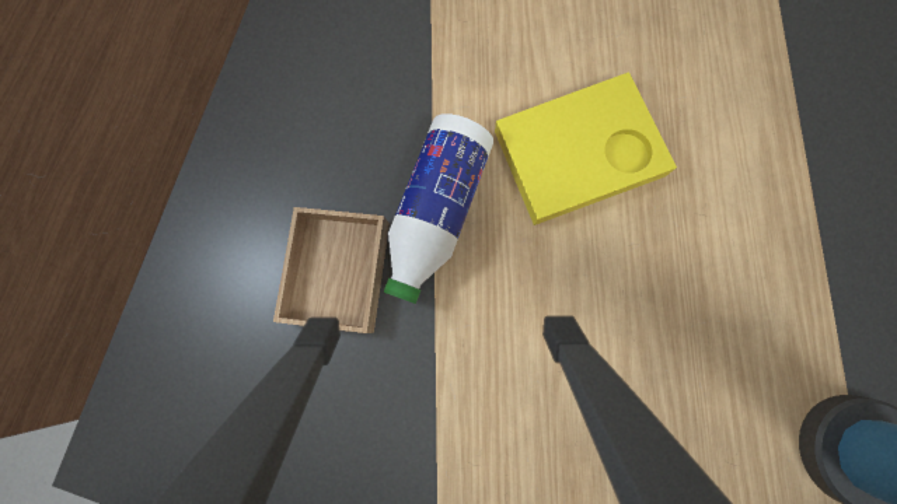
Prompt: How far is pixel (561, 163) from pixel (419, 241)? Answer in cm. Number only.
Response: 15

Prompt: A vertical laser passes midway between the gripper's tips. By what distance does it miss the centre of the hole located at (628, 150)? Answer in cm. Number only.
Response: 22

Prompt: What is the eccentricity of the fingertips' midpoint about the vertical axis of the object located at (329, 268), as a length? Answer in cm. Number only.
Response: 13

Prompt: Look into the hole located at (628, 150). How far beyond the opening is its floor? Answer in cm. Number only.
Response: 1

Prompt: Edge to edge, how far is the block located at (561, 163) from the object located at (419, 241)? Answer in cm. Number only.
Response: 1

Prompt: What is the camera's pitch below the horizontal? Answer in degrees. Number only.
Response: 80

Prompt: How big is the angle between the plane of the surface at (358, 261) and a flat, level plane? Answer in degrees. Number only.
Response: 0

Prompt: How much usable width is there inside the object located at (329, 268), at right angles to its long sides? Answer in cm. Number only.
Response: 8

